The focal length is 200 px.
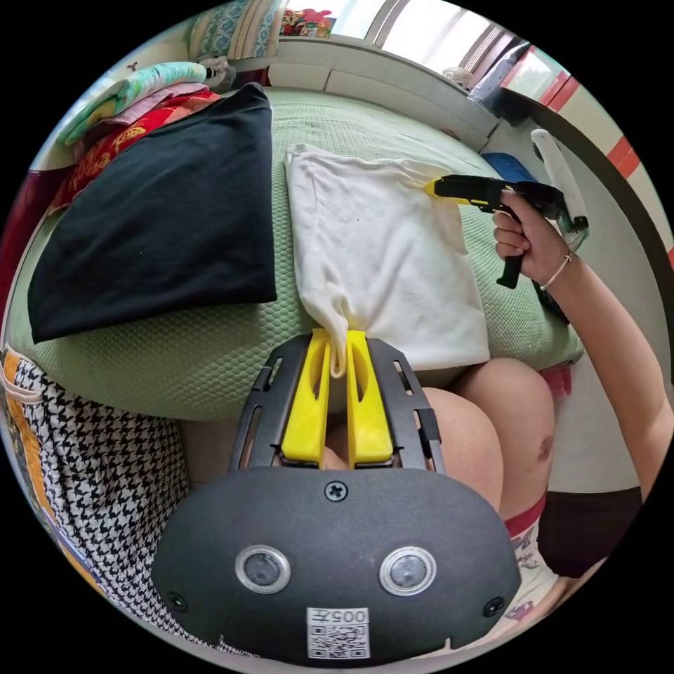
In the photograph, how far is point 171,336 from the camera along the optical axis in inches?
6.42

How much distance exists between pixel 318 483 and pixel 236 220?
214 mm

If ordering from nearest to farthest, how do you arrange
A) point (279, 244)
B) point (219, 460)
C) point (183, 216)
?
point (183, 216) → point (279, 244) → point (219, 460)

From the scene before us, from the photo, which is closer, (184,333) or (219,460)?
(184,333)

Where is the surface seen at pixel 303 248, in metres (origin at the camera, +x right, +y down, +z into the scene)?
(-0.041, -0.102, 0.200)

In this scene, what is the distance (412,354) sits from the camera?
0.741ft

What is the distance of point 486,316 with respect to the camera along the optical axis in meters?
0.272

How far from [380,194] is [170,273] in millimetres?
294

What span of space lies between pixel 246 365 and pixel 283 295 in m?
0.084

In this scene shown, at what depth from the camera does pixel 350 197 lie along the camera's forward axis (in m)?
0.236

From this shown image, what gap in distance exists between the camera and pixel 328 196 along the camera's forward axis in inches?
9.00

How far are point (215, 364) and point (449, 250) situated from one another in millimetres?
352

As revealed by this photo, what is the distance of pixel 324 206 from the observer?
0.737ft

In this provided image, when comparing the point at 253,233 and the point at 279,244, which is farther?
the point at 279,244

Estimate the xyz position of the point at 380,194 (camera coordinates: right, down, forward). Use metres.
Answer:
(0.060, -0.225, 0.249)

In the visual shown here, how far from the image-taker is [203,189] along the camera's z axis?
14.2cm

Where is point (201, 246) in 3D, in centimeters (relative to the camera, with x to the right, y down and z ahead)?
(-13.0, -8.9, 14.3)

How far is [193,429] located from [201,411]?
1.777 feet

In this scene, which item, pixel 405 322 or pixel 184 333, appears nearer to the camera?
pixel 184 333

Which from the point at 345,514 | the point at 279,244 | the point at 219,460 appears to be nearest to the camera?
the point at 345,514

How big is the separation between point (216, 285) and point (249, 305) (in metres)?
0.044

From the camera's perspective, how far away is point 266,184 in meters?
0.166

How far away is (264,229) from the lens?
16.6cm
